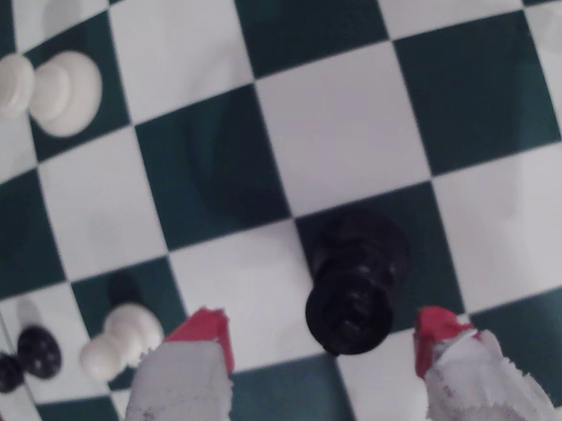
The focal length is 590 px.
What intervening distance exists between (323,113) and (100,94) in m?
0.07

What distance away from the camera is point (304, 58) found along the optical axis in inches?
5.92

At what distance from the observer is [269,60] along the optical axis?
0.15m

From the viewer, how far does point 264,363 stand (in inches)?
6.34

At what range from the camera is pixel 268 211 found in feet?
0.51

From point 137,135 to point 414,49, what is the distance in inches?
3.12

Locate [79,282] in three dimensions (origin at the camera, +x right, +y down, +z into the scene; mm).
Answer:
(-63, 22, 170)

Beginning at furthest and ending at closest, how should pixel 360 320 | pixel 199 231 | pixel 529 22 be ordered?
1. pixel 199 231
2. pixel 529 22
3. pixel 360 320

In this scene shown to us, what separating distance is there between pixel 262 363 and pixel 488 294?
0.07 m

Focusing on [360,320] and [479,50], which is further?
[479,50]

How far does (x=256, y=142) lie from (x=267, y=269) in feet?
0.11

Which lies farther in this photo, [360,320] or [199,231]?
[199,231]

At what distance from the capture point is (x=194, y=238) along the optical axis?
16.1 centimetres

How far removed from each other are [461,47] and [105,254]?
0.379ft

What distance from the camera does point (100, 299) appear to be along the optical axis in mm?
169

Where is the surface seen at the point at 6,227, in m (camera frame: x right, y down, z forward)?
(-0.093, 0.006, 0.173)

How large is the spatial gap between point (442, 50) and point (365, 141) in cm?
3.1

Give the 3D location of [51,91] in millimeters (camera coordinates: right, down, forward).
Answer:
(-64, -32, 146)

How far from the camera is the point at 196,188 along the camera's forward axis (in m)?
0.16

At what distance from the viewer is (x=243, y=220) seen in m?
0.16

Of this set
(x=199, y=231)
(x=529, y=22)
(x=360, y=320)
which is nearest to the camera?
(x=360, y=320)

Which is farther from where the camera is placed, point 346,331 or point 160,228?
point 160,228

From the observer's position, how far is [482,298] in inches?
5.84
